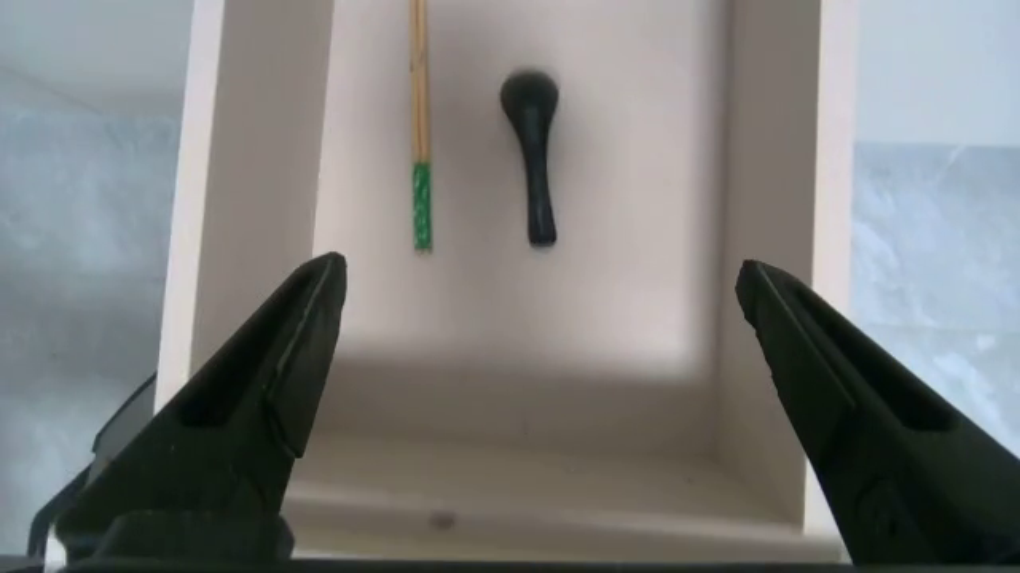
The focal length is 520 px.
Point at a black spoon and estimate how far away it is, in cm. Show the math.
Pixel: (529, 94)
Edges: (529, 72), (529, 241)
Size in pixels = 241 - 72 = 169 px
Actual size: about 13.3 cm
Distance = focal length * actual size / size in pixels = 520 * 13.3 / 169 = 40.9 cm
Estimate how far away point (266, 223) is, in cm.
35.6
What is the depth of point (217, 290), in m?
0.305
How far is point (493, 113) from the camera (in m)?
0.426
